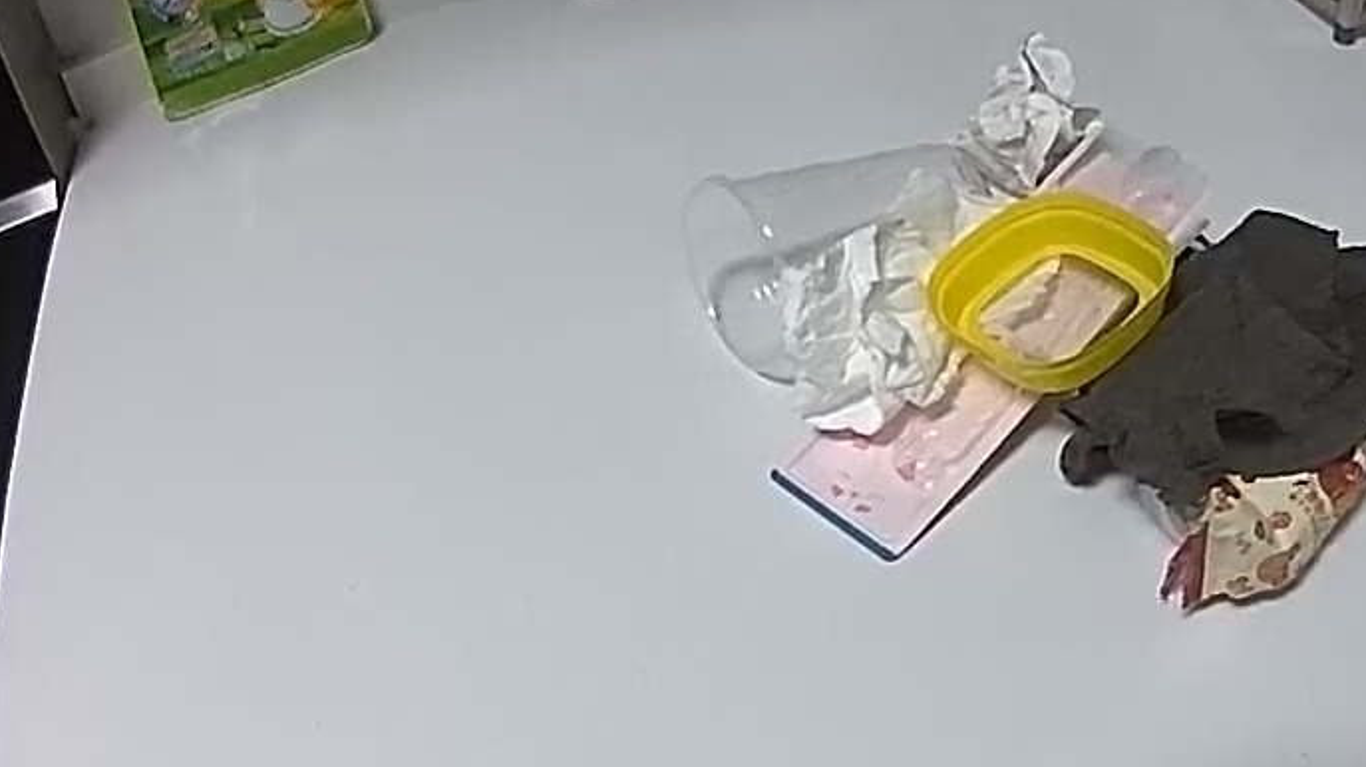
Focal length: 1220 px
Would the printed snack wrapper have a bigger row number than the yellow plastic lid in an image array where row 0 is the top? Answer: yes
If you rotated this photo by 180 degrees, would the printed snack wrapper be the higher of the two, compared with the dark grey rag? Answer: yes
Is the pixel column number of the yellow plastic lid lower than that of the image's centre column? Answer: no
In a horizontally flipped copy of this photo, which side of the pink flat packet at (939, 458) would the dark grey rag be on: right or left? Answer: left
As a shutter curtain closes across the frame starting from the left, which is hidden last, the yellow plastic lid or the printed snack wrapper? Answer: the printed snack wrapper
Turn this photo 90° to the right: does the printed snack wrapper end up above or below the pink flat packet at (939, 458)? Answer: below
